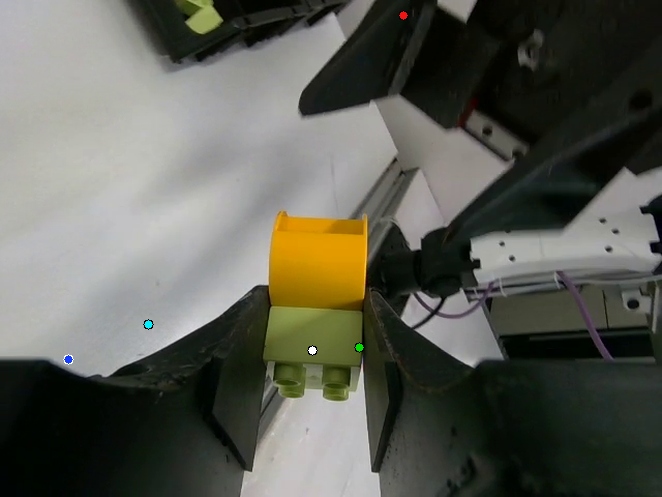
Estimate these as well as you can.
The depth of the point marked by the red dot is 188mm.
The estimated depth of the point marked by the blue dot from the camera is 276mm.
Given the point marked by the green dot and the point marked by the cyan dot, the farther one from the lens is the point marked by the cyan dot.
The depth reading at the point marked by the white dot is 129mm.
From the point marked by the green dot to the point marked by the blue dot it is 243mm.
